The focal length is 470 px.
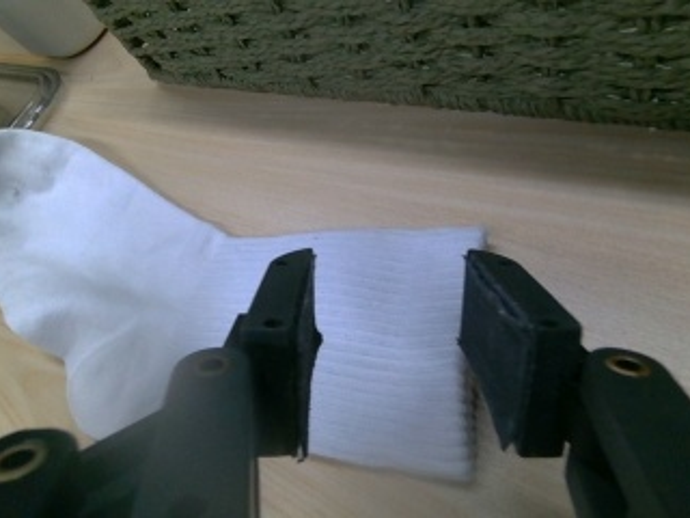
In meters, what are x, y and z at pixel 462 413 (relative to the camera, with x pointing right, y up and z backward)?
(0.031, -0.040, -0.122)

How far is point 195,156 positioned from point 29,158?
9.1 centimetres

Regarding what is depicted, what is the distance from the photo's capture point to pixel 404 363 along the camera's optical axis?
13.1cm

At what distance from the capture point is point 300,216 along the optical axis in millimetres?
175

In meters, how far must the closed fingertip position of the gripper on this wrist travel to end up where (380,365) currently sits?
0.03

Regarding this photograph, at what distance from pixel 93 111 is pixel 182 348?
7.16 inches

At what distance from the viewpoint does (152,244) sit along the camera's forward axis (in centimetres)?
19.9

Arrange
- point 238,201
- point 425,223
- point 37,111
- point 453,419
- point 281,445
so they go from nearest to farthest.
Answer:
point 281,445, point 453,419, point 425,223, point 238,201, point 37,111

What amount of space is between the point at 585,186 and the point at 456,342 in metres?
0.06

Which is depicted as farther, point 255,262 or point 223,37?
point 223,37

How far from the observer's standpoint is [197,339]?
16.6 cm

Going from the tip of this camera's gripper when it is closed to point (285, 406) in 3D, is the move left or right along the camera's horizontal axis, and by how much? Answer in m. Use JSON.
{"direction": "left", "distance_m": 0.019}

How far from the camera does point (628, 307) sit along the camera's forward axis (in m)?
0.12

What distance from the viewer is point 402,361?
13.1 cm

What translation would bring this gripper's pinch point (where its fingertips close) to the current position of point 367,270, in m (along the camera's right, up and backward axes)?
(-0.003, 0.002, -0.034)

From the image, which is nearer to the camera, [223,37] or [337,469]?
[337,469]

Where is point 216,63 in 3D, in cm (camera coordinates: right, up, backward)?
(-5.9, 9.0, -21.5)

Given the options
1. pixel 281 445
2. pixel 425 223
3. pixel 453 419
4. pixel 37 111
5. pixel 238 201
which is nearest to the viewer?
pixel 281 445

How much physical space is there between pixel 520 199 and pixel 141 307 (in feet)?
0.48

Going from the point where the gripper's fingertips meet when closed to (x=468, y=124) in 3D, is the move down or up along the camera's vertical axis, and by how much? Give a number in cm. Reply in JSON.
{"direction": "up", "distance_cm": 5.4}

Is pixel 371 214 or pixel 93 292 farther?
pixel 93 292

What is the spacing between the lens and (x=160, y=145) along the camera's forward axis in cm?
23.1

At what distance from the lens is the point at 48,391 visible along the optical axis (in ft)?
0.60

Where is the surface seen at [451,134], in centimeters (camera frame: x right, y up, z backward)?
(3.8, 4.4, -16.6)

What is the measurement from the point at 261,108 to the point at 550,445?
0.606 ft

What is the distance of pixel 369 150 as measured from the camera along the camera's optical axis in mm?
177

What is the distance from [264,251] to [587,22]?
0.12 metres
